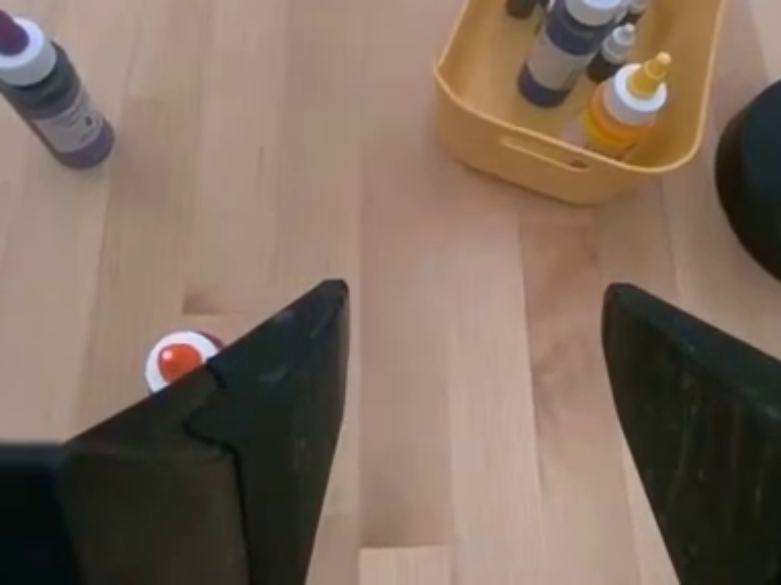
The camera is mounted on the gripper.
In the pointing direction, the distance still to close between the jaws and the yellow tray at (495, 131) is 9.3 inches.
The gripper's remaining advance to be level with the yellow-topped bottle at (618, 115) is 9.0 inches.
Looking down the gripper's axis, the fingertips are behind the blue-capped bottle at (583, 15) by 10.4 inches.
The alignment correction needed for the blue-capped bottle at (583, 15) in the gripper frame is 3.0 inches right and 1.3 inches up.
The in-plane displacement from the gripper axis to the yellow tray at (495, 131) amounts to 1.2 inches right and 0.9 inches down.
